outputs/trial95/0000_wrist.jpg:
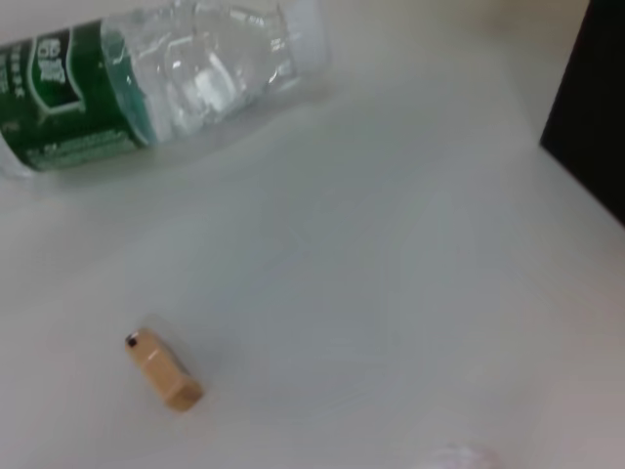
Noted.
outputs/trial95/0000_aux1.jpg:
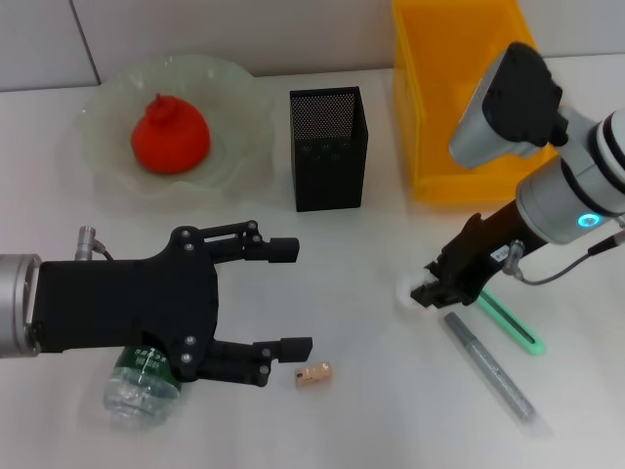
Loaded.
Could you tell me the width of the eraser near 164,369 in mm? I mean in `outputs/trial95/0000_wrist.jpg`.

14

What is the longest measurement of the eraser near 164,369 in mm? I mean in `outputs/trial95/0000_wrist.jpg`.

38

